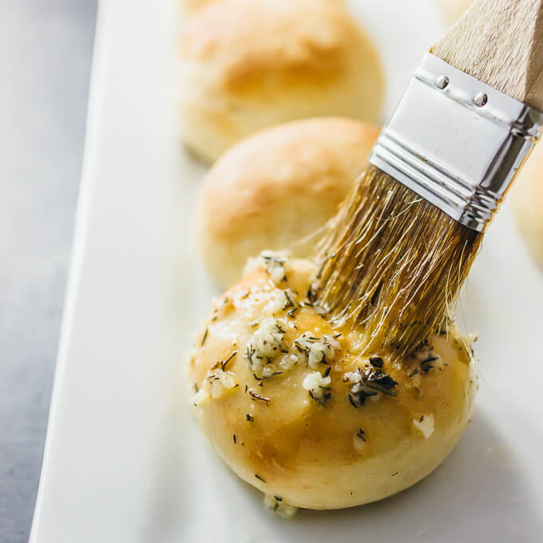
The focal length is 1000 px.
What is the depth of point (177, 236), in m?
0.29
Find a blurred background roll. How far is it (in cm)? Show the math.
Pixel: (278, 189)
Edge pixels: (201, 251), (366, 124)
Size in pixels = sqrt((366 - 201)**2 + (251 - 124)**2) = 208 px
True size ~ 5.6 cm
Depth = focal length * true size / size in pixels = 1000 * 5.6 / 208 = 26.9 cm
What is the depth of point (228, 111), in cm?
30.9
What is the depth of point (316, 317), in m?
0.22
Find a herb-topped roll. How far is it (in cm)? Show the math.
Pixel: (320, 396)
Edge pixels: (196, 343), (449, 449)
Size in pixels = sqrt((449 - 196)**2 + (449 - 343)**2) = 274 px
True size ~ 5.9 cm
Depth = focal length * true size / size in pixels = 1000 * 5.9 / 274 = 21.5 cm
